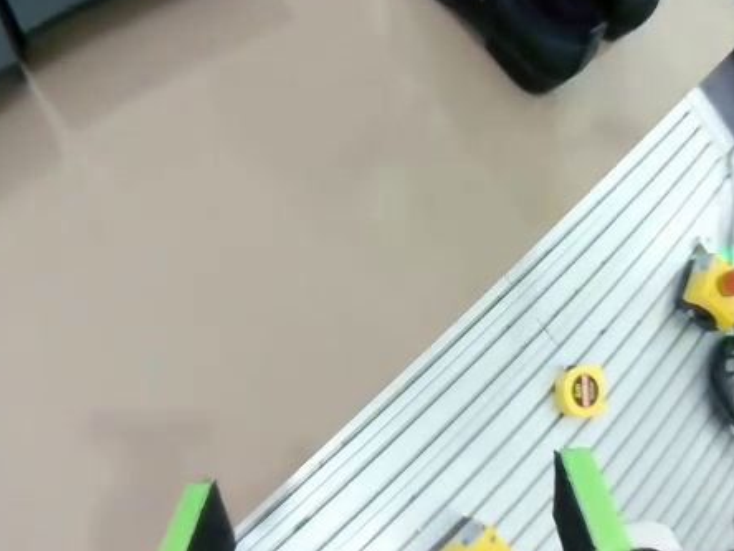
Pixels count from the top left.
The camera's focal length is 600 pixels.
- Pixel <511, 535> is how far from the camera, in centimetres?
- about 60.4 centimetres
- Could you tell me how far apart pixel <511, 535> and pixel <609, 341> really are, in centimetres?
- about 26.2 centimetres
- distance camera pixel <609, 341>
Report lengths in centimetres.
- about 69.4 centimetres
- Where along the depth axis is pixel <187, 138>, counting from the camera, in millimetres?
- about 446 millimetres
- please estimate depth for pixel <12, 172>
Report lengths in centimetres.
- about 39.8 centimetres
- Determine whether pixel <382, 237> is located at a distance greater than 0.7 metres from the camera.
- no
